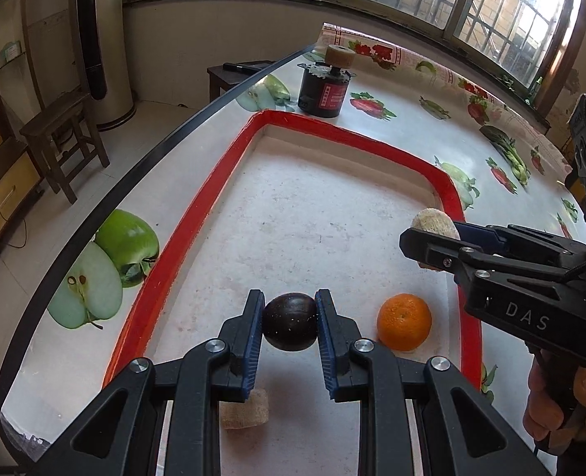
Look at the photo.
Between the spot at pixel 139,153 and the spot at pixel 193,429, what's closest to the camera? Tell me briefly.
The closer one is the spot at pixel 193,429.
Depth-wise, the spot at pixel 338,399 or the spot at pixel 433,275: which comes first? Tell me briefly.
Should be the spot at pixel 338,399.
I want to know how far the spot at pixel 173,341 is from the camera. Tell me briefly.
Close to 0.126 m.
